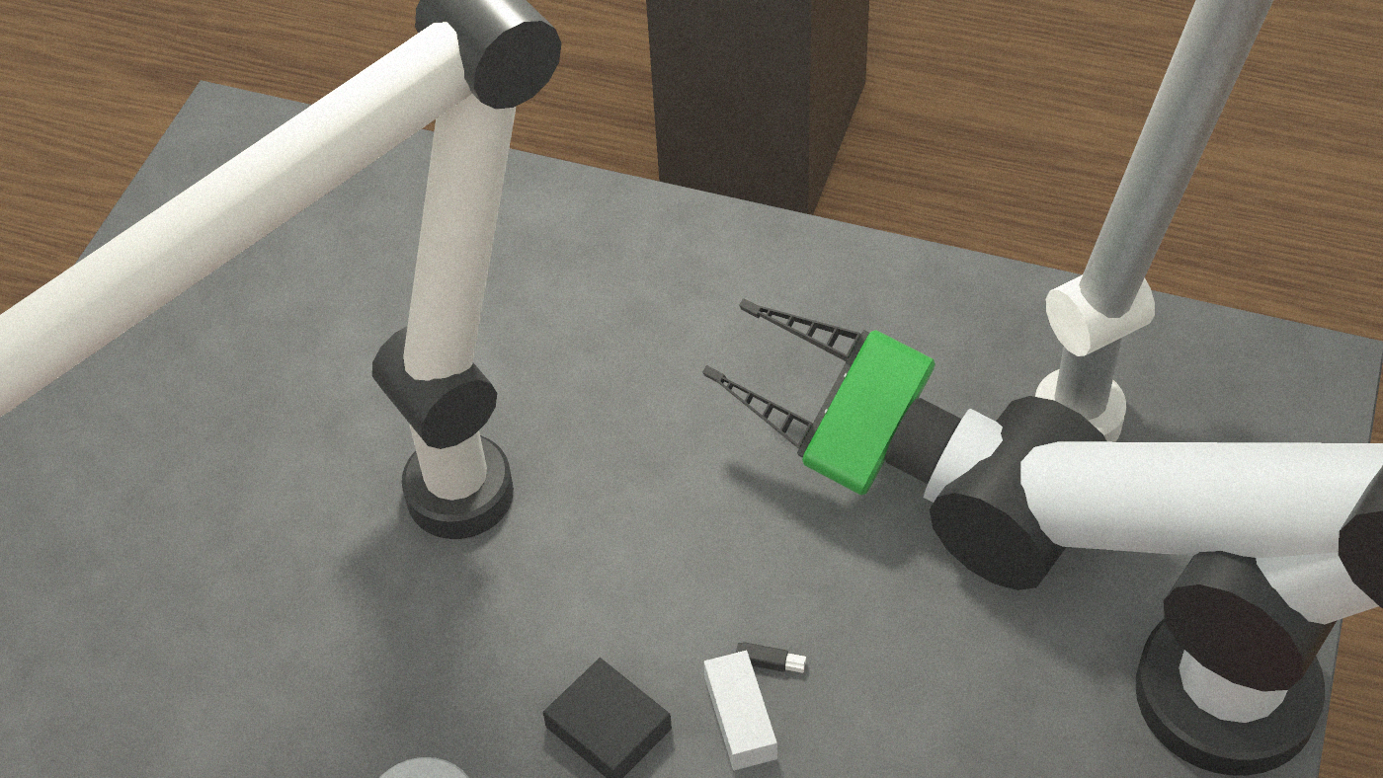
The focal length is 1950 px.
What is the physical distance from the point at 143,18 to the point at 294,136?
76.55 inches

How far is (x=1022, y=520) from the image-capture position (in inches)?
59.49

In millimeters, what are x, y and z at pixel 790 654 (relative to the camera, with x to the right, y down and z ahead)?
(80, 214, 1570)

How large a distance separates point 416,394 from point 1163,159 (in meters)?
0.591

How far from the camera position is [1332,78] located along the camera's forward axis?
9.522 ft

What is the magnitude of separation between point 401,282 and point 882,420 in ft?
1.672

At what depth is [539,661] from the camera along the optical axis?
5.199 feet

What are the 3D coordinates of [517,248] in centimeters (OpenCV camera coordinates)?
(-16.6, -13.4, 185.8)

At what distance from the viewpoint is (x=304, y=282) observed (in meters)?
1.841

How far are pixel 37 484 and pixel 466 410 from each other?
438 mm

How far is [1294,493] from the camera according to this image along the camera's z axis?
4.239 ft

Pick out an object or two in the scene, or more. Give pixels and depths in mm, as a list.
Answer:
- plug (772, 658): 1565 mm

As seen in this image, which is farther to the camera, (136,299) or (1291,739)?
(1291,739)

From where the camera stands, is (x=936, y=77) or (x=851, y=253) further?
(x=936, y=77)

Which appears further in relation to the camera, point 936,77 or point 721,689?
point 936,77

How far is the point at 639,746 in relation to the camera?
4.955ft

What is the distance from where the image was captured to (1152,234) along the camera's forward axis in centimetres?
144.9

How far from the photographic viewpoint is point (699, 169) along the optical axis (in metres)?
2.733
